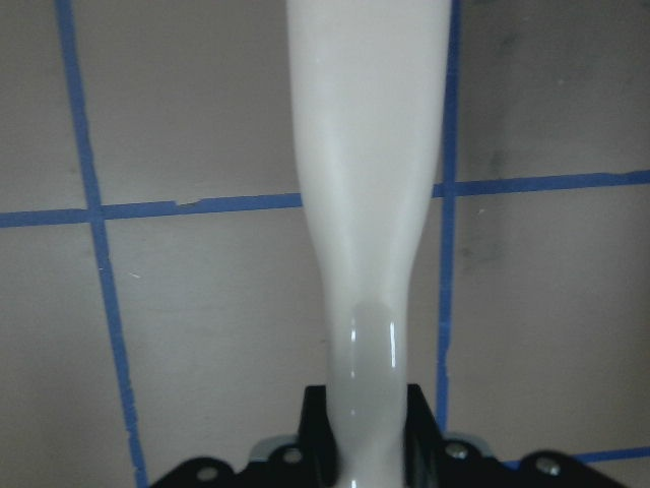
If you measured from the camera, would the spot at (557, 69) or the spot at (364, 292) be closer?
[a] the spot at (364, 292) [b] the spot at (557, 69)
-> [a] the spot at (364, 292)
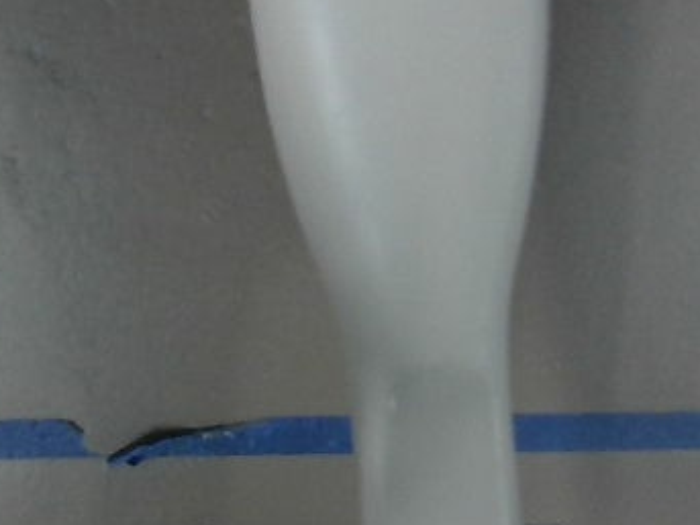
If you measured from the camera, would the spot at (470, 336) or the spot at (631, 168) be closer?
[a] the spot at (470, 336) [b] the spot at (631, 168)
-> [a] the spot at (470, 336)
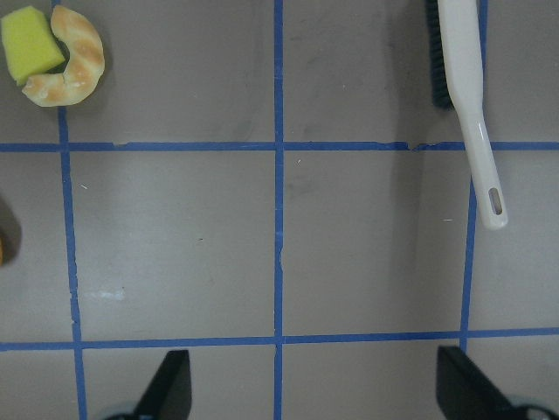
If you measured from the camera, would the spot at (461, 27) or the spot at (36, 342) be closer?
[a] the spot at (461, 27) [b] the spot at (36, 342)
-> [a] the spot at (461, 27)
